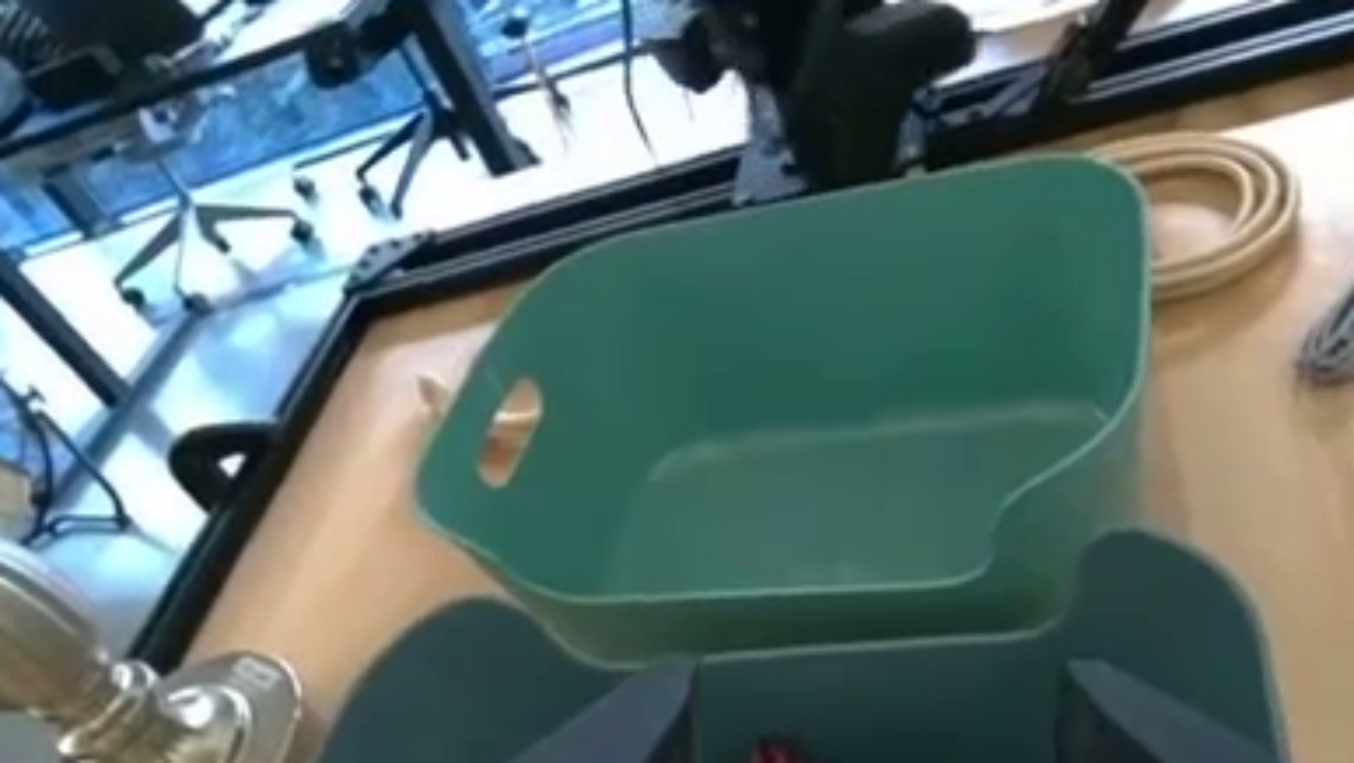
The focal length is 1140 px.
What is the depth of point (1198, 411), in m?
0.497
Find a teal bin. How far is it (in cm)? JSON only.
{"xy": [834, 372], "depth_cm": 55.8}
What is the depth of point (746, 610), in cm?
37.4
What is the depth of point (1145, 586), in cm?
31.8
